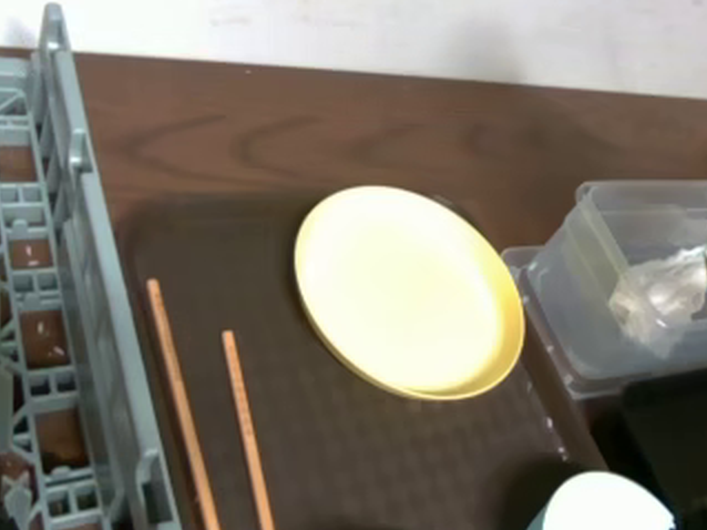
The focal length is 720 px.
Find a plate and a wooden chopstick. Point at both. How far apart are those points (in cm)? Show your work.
Plate: pixel (408, 293), depth ≈ 54.5 cm
Wooden chopstick: pixel (151, 284), depth ≈ 46.3 cm
Difference in the image plane ≈ 17.3 cm
Depth difference = 54.5 − 46.3 = 8.2 cm
Distance = √(difference in the image plane² + depth difference²) = √(17.3² + 8.2²) = 19.1 cm
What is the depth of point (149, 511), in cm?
30.4
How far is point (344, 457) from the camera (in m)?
0.45
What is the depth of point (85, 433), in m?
0.39
